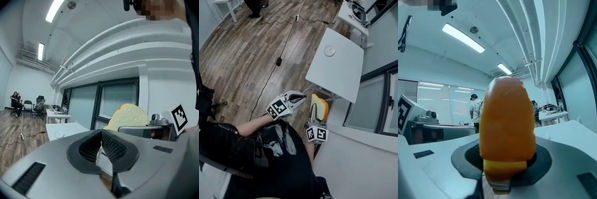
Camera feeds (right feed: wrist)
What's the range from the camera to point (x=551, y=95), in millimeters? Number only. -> 2733
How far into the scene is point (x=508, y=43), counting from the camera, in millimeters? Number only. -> 2197
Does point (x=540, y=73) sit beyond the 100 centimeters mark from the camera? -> yes
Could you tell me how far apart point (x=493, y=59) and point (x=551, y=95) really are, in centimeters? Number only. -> 316.7
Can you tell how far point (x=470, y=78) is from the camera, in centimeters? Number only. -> 345.8
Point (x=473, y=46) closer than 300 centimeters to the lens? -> yes
